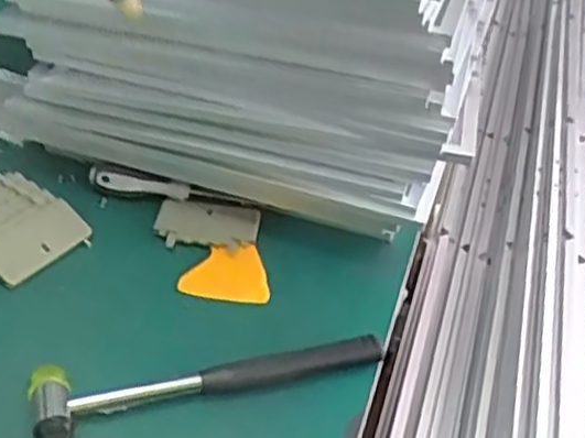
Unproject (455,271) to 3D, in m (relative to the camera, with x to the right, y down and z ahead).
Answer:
(0.201, 0.064, 0.976)

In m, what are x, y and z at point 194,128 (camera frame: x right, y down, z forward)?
(-0.075, -0.070, 0.604)

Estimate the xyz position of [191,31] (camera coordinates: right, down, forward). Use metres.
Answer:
(-0.070, -0.130, 0.541)

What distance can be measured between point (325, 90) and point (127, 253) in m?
0.210

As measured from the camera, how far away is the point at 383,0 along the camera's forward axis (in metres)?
0.488

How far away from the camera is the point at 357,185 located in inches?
23.94

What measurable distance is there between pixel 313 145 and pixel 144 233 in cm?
16.3

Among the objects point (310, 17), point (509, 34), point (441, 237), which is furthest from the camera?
point (509, 34)

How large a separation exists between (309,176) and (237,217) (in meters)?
0.091

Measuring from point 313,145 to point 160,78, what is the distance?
12.5 cm

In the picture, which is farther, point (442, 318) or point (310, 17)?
point (442, 318)

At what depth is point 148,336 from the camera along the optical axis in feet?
1.983

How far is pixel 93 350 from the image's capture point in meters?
0.602

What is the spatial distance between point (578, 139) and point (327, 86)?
0.670 m

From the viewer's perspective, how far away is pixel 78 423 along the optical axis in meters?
0.510

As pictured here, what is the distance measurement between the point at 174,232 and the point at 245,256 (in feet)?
0.208

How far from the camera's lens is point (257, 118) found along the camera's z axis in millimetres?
589

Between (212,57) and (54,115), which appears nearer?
(212,57)

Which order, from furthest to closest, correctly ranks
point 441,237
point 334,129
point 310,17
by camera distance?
1. point 441,237
2. point 334,129
3. point 310,17

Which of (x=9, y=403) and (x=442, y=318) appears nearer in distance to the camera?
(x=9, y=403)

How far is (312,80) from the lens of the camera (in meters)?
0.562

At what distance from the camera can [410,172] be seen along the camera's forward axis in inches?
23.34

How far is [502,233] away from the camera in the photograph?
3.146 feet
